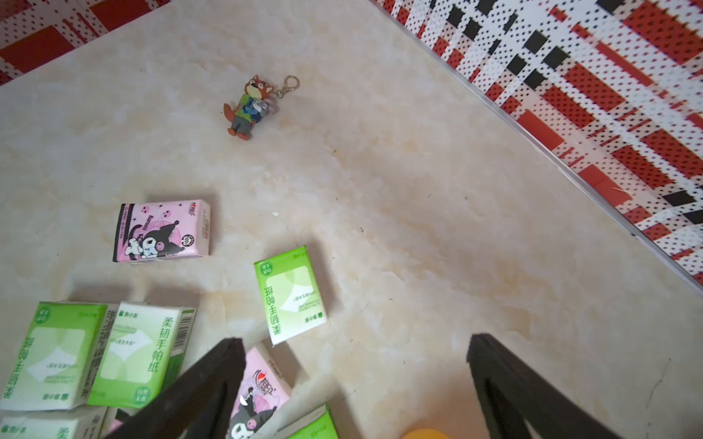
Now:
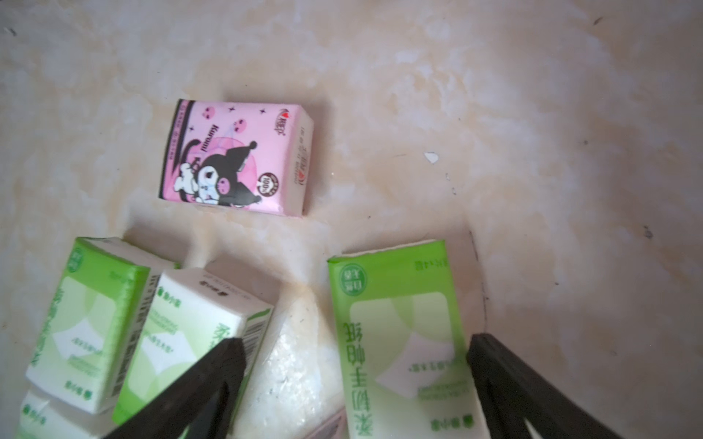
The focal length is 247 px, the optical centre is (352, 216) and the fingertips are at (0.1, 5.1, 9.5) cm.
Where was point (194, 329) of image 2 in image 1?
[148, 325]
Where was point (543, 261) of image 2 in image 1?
[327, 249]
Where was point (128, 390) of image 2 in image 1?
[101, 379]
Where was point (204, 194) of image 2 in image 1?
[147, 253]
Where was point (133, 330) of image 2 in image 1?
[96, 349]
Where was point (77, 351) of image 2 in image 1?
[52, 371]
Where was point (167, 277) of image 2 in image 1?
[125, 304]
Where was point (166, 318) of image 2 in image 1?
[128, 326]
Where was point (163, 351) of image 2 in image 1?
[127, 345]
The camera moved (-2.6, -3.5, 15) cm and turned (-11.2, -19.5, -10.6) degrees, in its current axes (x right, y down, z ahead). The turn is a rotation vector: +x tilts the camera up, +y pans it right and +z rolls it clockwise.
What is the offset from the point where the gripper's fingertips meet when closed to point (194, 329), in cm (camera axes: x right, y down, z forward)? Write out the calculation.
Match in image 1: (148, 325)
Lens distortion: small
Without the rotation = (148, 325) rotated by (11.2, 19.5, 10.6) degrees = (259, 234)
Disparity in y = 234 − 329 = -95 px
Pixels from centre = 234 − 216 = 18 px
Depth = (focal length × move down − pixels from centre × move ahead) / disparity = (247 × (-3.5) − 18 × 15) / (-95) = (-864.5 − 270) / (-95) = -1134.5 / (-95) = 11.9 cm
Right of the camera ≈ -7.7 cm
Down from the camera ≈ 5.1 cm
Offset = (right, down, depth) − fingertips = (-7.7, 5.1, 11.9) − (0.1, 5.1, 9.5) = (-7.8, 0.0, 2.4) cm
Between the fingers? no
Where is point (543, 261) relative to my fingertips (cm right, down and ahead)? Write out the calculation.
Match in image 1: (327, 249)
Lens distortion: small
Without the rotation = (327, 249) rotated by (11.2, 19.5, 10.6) degrees = (411, 203)
Disparity in x = 411 − 543 = -132 px
Pixels from centre = 411 − 352 = 59 px
Depth = (focal length × move right − pixels from centre × move ahead) / disparity = (247 × (-2.6) − 59 × 15) / (-132) = (-642.2 − 885) / (-132) = -1527.2 / (-132) = 11.6 cm
Right of the camera = (x − centre x) × depth / focal length = (543 − 352) × 11.6 / 247 = 9.0 cm
Down from the camera = (y − centre y) × depth / focal length = (261 − 216) × 11.6 / 247 = 2.1 cm
Offset = (right, down, depth) − fingertips = (9.0, 2.1, 11.6) − (0.1, 5.1, 9.5) = (8.9, -3.0, 2.1) cm
Between the fingers? no
